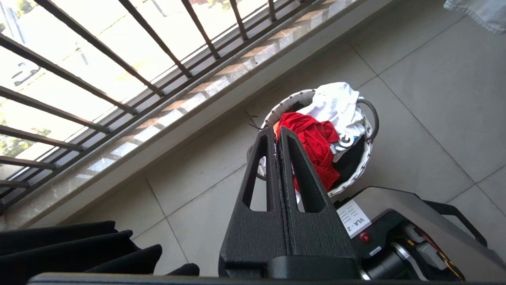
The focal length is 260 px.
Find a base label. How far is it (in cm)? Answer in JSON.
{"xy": [351, 222], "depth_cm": 87.0}
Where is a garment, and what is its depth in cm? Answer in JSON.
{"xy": [312, 146], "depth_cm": 78.6}
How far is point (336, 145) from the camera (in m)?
0.828
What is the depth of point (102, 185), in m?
1.178
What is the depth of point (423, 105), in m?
1.152
